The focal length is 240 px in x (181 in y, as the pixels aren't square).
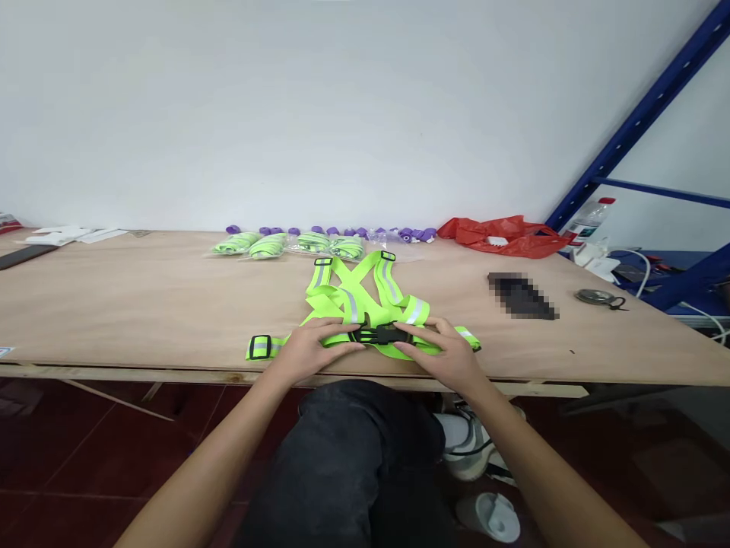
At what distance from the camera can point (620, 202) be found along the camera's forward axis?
78.6 centimetres

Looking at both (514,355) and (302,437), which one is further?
(514,355)

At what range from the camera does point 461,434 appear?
578 millimetres

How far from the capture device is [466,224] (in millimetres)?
750

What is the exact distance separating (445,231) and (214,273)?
2.326ft

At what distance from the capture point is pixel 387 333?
14.39 inches

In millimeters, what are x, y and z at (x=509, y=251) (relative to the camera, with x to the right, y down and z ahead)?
(416, -88, 761)

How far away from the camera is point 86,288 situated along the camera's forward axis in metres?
0.443

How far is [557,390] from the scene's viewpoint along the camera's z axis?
0.514m

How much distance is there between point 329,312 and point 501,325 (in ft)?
1.068

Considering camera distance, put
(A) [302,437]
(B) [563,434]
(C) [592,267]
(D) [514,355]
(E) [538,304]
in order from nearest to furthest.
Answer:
(A) [302,437], (D) [514,355], (E) [538,304], (C) [592,267], (B) [563,434]

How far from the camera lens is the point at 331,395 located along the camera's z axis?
0.361m

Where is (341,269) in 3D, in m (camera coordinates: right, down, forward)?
(-0.063, -0.014, 0.585)

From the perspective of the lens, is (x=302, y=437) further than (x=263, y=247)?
No

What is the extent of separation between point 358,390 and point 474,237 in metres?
0.641

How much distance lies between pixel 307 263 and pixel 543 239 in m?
0.715

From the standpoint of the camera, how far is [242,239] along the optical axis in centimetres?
63.9

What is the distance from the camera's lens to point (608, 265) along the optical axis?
72.0 centimetres

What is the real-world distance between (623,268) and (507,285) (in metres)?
0.570

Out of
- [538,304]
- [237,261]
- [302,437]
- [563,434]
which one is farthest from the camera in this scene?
[563,434]

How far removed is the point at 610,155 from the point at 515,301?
1.926 ft

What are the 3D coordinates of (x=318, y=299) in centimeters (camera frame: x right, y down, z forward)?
(-9.0, 6.2, 43.5)
